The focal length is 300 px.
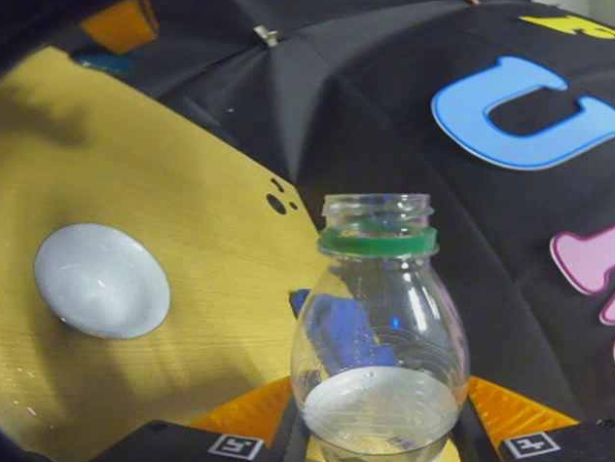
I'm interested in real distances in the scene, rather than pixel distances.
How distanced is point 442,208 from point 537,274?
0.680 ft

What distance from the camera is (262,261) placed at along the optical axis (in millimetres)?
392

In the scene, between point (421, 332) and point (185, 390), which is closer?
point (421, 332)

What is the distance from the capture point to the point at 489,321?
1.260 feet

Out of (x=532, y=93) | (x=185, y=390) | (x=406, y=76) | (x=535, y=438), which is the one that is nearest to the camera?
(x=535, y=438)

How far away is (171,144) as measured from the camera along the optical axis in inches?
14.38

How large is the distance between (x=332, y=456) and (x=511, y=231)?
1.466 feet

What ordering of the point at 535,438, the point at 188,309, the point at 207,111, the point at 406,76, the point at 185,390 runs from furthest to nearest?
1. the point at 207,111
2. the point at 406,76
3. the point at 188,309
4. the point at 185,390
5. the point at 535,438

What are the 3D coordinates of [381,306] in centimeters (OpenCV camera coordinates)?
(2.2, 2.6, 8.5)

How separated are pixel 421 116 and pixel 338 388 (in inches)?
21.59

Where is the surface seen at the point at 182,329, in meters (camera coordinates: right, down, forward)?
(-0.108, 0.083, 0.211)

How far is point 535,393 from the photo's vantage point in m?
0.295

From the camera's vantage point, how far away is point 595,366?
9.11 inches

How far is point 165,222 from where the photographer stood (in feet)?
0.913

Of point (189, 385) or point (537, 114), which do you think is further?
point (537, 114)

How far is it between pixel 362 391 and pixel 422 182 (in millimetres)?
482

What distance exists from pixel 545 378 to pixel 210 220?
56.6 centimetres

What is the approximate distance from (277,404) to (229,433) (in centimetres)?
3.1

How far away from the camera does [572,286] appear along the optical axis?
0.298 m

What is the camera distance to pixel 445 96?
456mm

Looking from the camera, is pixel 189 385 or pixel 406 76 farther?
pixel 406 76

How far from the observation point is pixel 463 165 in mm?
446

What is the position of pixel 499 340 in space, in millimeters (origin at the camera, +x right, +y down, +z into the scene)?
(302, 193, 365)
